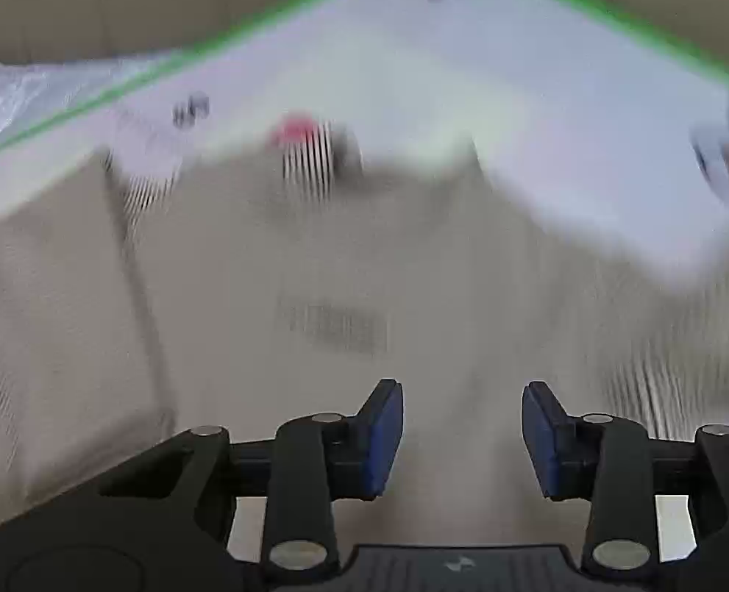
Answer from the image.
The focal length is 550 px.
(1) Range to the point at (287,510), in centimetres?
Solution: 7.1
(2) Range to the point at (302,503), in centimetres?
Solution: 7.2
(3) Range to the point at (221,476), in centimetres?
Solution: 8.6
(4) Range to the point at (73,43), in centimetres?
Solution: 57.4
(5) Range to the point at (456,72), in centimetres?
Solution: 39.0
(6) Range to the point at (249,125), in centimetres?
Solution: 39.3
